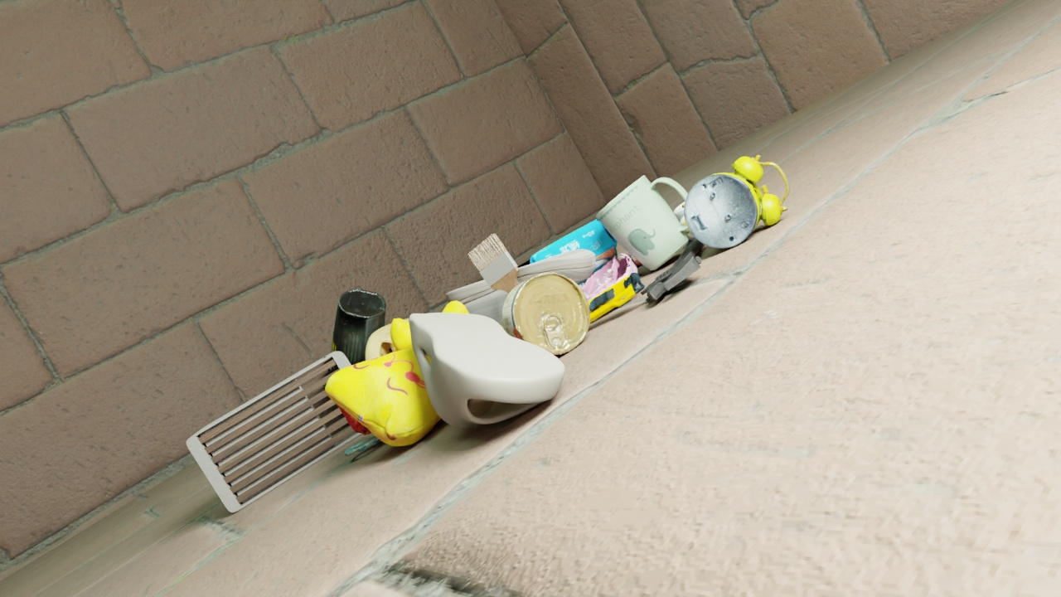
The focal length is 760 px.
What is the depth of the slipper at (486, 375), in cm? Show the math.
Edge pixels: (420, 370), (565, 370)
True span parallel to the image plane ≈ 13.4 cm
Span in the image = 565 - 420 = 145 px
Depth = focal length · true span / span in the image = 760 · 13.4 / 145 = 70.2 cm
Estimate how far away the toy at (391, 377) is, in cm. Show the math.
Edge pixels: (327, 396), (409, 322)
True span parallel to the image plane ≈ 12.1 cm
Span in the image = √((409 - 327)² + (396 - 322)²) = 110 px
Depth = focal length · true span / span in the image = 760 · 12.1 / 110 = 83.6 cm
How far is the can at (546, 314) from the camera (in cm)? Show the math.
Edge pixels: (502, 314), (590, 314)
True span parallel to the image plane ≈ 9.2 cm
Span in the image = 590 - 502 = 88 px
Depth = focal length · true span / span in the image = 760 · 9.2 / 88 = 79.5 cm
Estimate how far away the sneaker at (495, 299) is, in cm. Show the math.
Edge pixels: (448, 300), (590, 251)
True span parallel to the image plane ≈ 18.8 cm
Span in the image = √((590 - 448)² + (300 - 251)²) = 150 px
Depth = focal length · true span / span in the image = 760 · 18.8 / 150 = 95.3 cm
